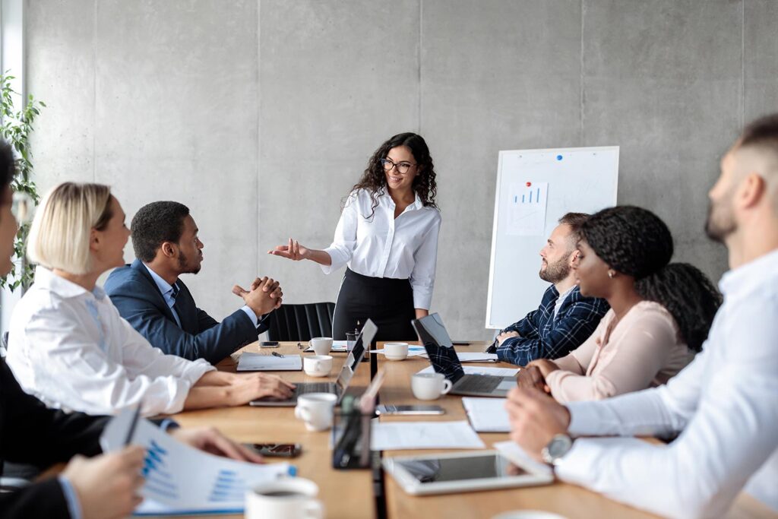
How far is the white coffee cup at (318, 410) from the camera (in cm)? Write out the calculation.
Edges: (294, 412), (333, 412)
Real size ~ 9.7 cm
Size in pixels = 333 - 294 = 39 px
Focal length ~ 700 px
Distance from the camera = focal length * real size / size in pixels = 700 * 9.7 / 39 = 174.1 cm
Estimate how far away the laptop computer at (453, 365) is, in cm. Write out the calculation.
Edges: (412, 321), (505, 396)
Real size ~ 42.1 cm
Size in pixels = sqrt((505 - 412)**2 + (396 - 321)**2) = 119 px
Distance from the camera = focal length * real size / size in pixels = 700 * 42.1 / 119 = 247.6 cm
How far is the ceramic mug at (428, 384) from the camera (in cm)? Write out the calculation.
Edges: (411, 386), (451, 386)
Real size ~ 12.3 cm
Size in pixels = 451 - 411 = 40 px
Distance from the camera = focal length * real size / size in pixels = 700 * 12.3 / 40 = 215.2 cm
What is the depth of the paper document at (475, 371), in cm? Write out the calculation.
Edges: (423, 368), (517, 372)
Real size ~ 35.6 cm
Size in pixels = sqrt((517 - 423)**2 + (372 - 368)**2) = 94 px
Distance from the camera = focal length * real size / size in pixels = 700 * 35.6 / 94 = 265.1 cm
